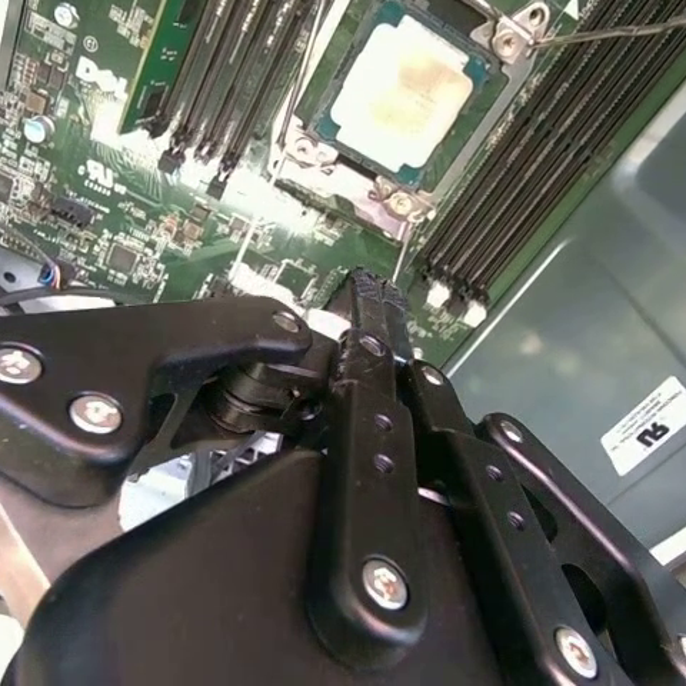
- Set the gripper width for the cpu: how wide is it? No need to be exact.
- 43 millimetres
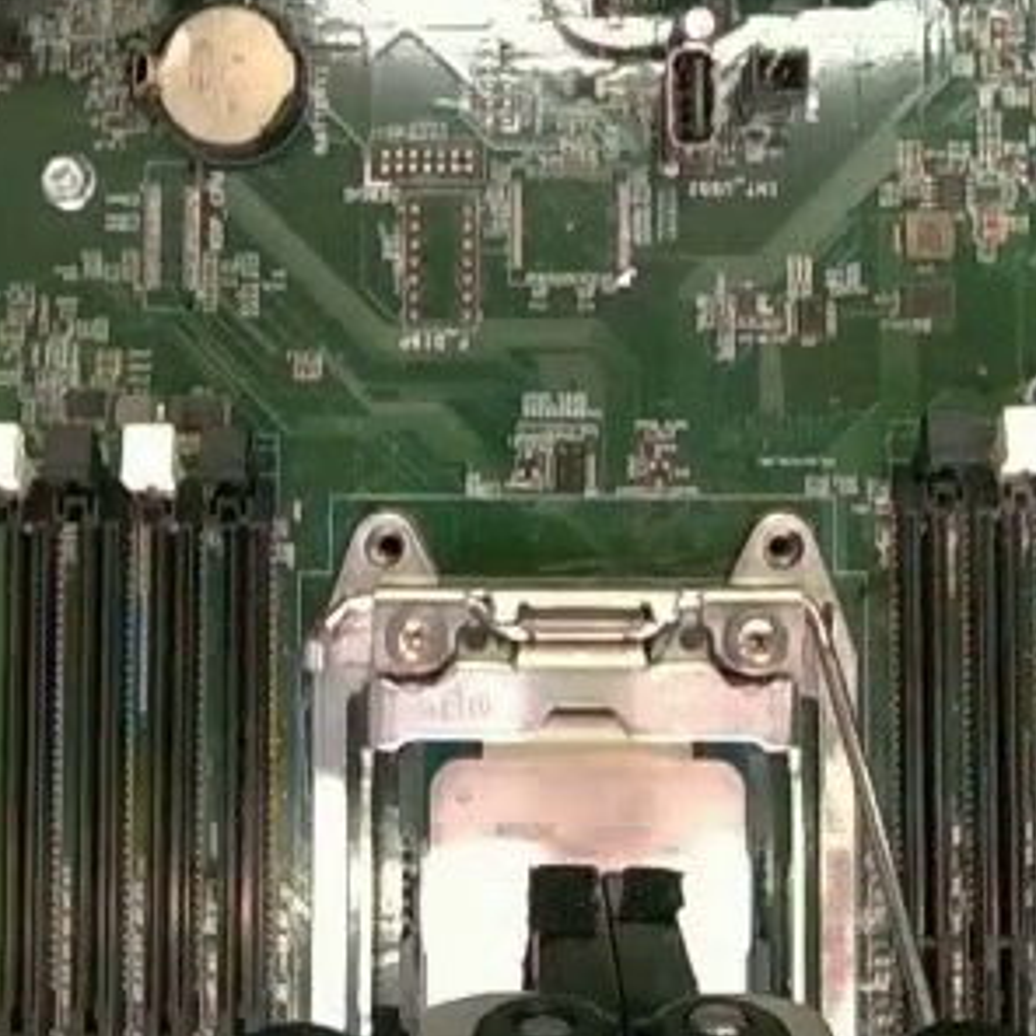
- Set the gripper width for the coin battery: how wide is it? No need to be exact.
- 23 millimetres
